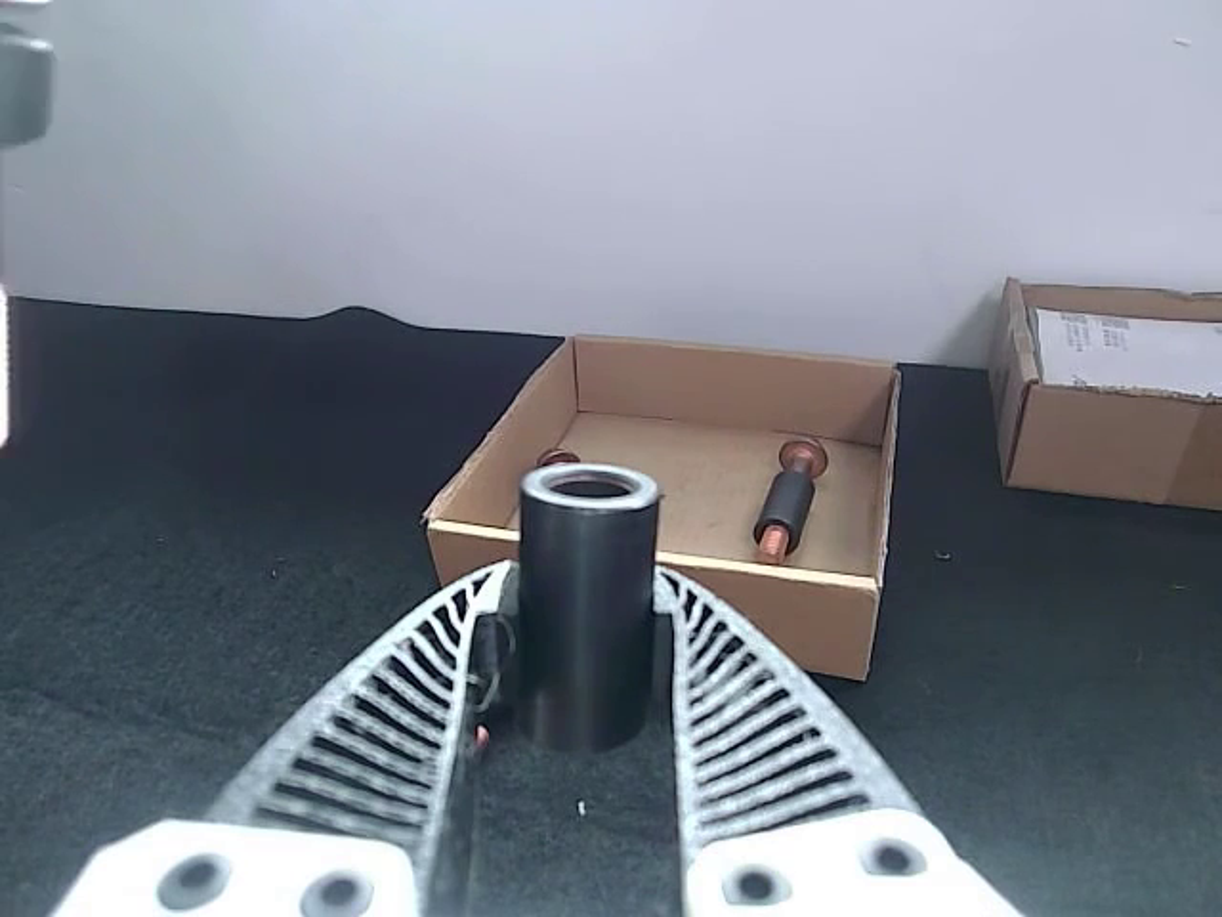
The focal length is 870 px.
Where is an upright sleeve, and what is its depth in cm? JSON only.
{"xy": [589, 633], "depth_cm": 11.5}
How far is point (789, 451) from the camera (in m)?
0.382
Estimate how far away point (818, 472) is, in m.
0.381
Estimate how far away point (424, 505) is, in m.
0.404
